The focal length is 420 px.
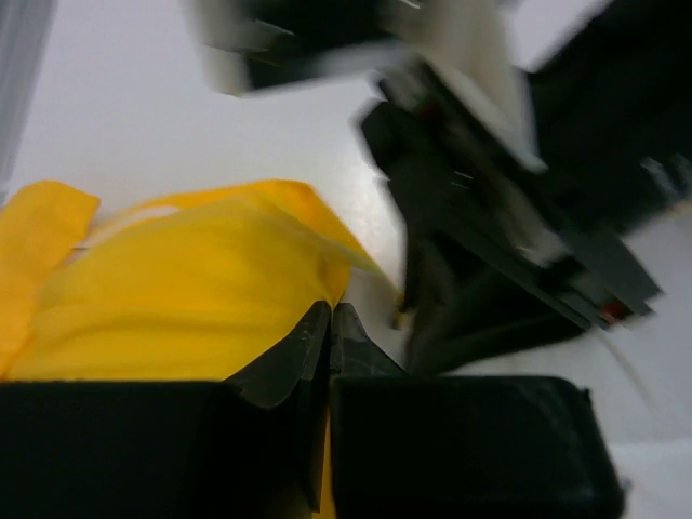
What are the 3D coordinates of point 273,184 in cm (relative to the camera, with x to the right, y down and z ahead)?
(-5.2, -5.6, 29.2)

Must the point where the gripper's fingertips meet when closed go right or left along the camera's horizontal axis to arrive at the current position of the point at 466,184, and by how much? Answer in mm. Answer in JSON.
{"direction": "right", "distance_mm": 37}

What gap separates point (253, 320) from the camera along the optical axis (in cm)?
25.5

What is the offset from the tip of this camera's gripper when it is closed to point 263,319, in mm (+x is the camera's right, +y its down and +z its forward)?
(-46, 16, 106)

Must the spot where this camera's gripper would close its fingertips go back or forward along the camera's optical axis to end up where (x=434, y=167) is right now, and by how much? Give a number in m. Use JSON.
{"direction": "back", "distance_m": 0.033}

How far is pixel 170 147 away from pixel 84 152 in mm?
69

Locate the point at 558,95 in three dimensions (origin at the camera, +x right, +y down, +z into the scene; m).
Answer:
(0.058, -0.047, 0.115)

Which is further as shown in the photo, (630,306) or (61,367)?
(61,367)

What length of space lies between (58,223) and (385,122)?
0.849 ft

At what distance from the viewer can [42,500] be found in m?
0.03

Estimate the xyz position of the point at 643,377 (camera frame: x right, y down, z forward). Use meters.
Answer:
(0.216, 0.082, 0.306)

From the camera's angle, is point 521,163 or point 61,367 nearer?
point 521,163

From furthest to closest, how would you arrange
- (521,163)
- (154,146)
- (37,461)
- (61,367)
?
(154,146)
(61,367)
(521,163)
(37,461)

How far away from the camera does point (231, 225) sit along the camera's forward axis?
26.6 cm

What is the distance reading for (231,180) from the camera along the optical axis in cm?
32.9

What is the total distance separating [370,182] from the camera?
330 millimetres

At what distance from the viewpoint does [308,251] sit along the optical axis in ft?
0.90

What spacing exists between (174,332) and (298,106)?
0.664ft

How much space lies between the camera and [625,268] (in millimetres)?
115

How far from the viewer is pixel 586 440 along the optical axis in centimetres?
3.3

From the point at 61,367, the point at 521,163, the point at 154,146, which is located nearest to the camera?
the point at 521,163

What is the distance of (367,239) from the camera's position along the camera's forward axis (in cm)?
32.0

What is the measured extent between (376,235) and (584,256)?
0.22 m

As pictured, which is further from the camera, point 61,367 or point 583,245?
point 61,367

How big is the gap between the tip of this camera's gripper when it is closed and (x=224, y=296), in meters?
0.13

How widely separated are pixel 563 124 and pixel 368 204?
220 mm

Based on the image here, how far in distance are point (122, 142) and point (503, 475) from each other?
1.246 ft
